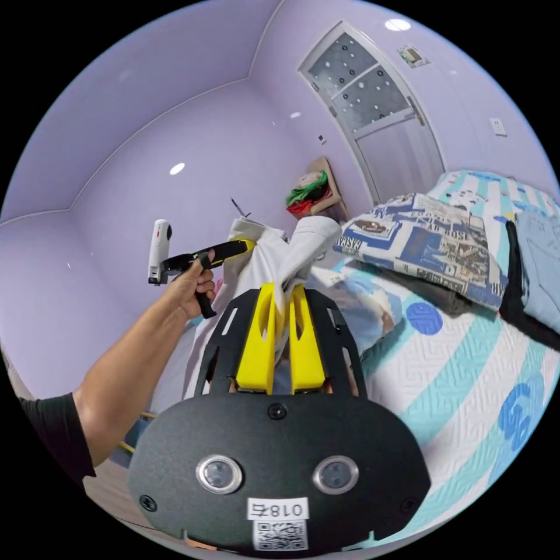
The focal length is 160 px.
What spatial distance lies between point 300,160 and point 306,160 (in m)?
0.09

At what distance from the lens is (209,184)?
1632 mm

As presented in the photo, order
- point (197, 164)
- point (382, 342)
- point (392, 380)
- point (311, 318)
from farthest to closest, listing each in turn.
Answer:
point (197, 164), point (382, 342), point (392, 380), point (311, 318)

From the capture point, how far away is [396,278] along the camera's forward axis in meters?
0.29

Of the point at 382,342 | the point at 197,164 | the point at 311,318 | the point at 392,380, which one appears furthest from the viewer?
the point at 197,164

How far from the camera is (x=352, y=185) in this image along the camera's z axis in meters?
1.50

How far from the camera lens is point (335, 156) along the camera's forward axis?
1407 mm

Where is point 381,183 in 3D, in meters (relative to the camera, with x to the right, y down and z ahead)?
(0.928, -0.967, 1.197)

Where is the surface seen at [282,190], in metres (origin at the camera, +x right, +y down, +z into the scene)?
(-0.004, -1.218, 1.880)

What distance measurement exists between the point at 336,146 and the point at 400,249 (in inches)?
69.78

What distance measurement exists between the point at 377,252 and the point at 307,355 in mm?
289

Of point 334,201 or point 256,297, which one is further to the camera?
point 334,201

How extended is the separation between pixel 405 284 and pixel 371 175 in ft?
5.11

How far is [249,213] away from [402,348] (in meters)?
2.02

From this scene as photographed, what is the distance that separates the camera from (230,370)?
63 mm

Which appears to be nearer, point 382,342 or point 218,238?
point 382,342

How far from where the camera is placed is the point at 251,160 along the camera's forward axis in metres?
1.66

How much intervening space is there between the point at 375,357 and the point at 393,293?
0.14 metres

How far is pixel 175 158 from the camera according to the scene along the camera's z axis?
4.599 ft

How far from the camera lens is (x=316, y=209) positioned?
5.476 ft

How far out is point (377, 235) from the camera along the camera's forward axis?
0.958 feet

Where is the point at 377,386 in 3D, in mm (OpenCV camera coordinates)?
(128, 133, 177)

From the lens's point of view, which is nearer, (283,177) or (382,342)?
(382,342)
